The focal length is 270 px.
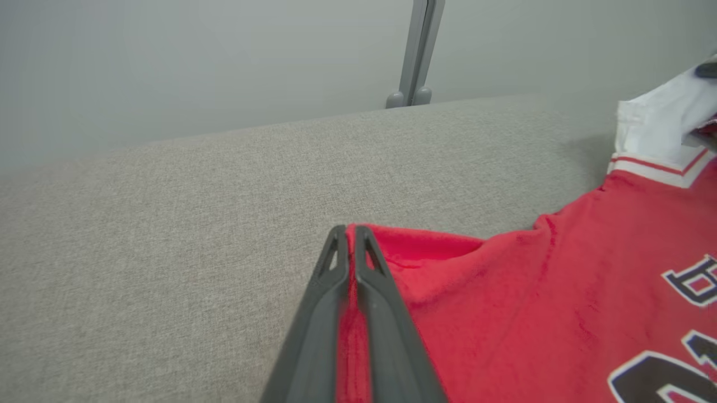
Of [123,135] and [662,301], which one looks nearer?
[662,301]

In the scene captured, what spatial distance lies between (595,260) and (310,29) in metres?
0.517

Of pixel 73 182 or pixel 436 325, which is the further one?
pixel 73 182

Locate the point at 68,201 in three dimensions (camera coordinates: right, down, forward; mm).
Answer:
(-244, -11, 216)

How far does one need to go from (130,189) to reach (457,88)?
2.213ft

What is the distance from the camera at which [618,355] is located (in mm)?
142

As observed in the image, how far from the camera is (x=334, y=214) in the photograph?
0.205 m

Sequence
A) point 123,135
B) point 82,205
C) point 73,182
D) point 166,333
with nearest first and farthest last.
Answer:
point 166,333
point 82,205
point 73,182
point 123,135

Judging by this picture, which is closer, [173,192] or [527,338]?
[527,338]

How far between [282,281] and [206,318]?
45 millimetres

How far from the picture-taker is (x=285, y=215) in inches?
8.01

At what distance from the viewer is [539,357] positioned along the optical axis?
14.1 cm

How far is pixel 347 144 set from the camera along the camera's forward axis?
0.270m

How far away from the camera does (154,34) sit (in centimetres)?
40.1

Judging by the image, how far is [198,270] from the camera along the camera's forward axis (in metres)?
0.172

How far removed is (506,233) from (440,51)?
1.775 feet

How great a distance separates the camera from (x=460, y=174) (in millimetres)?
239

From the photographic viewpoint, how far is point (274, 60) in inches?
19.14

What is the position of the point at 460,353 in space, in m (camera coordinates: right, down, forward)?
(0.053, 0.073, 0.142)

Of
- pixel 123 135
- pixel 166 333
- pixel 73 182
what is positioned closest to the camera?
pixel 166 333

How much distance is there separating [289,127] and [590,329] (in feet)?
0.973

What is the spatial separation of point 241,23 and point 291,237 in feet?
1.403

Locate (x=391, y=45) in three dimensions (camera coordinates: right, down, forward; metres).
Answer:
(0.061, -0.334, 0.534)
